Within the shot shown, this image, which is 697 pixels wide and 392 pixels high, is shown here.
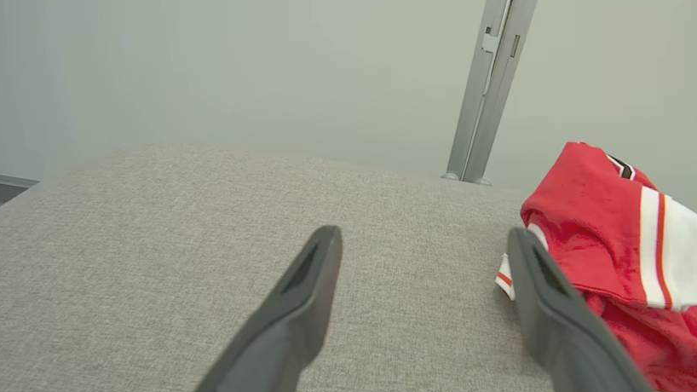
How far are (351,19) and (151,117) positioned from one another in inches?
15.99

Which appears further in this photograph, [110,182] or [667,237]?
[110,182]

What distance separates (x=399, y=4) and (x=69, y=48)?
561mm

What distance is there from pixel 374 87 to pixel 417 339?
0.56m

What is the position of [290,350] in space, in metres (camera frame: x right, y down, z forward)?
(-0.010, 0.028, 0.076)

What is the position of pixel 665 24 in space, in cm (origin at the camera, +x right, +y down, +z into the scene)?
(50.2, -27.7, 60.5)

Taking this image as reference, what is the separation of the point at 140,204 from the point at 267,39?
449 millimetres

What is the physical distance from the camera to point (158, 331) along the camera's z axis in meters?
0.24

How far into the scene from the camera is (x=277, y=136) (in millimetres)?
796

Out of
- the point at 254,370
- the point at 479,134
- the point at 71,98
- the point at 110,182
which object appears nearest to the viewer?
the point at 254,370

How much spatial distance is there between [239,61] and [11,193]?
1.898 feet

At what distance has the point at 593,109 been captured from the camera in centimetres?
68.3

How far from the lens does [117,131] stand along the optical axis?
0.84 meters

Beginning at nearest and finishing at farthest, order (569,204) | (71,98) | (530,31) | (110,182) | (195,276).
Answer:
1. (569,204)
2. (195,276)
3. (110,182)
4. (530,31)
5. (71,98)

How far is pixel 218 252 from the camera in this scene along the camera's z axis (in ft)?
1.00

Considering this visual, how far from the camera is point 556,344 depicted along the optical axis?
0.07 metres

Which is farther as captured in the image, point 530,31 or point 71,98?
point 71,98

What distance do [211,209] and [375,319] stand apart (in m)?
0.17

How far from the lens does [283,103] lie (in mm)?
765

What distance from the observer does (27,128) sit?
86.0 cm

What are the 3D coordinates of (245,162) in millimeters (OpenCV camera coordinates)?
(-102, -34, 446)

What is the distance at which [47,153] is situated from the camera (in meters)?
0.88

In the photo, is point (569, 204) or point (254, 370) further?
point (569, 204)
